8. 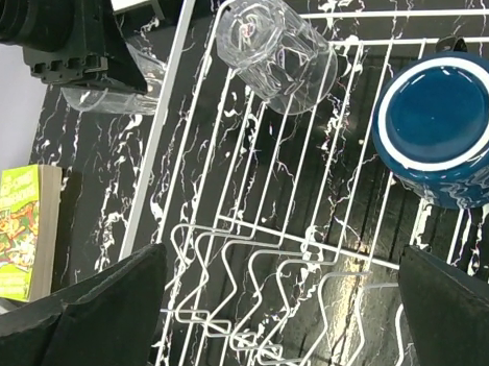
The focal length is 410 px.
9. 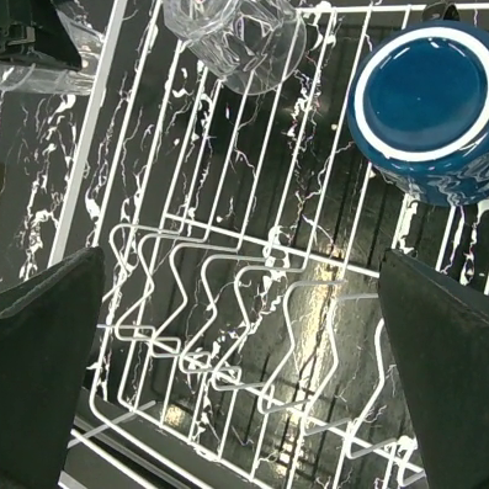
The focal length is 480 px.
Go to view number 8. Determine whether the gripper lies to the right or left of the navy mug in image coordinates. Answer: Left
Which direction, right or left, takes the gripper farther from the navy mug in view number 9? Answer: Left
